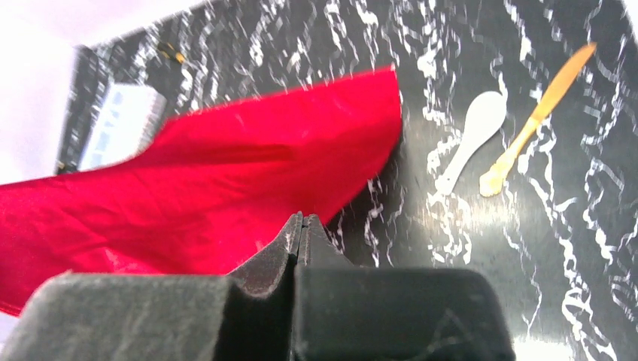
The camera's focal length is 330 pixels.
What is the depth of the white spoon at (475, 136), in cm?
44.7
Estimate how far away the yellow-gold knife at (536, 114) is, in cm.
41.7
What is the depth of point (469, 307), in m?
0.03
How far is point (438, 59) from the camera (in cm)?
47.5
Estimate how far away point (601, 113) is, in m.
0.38
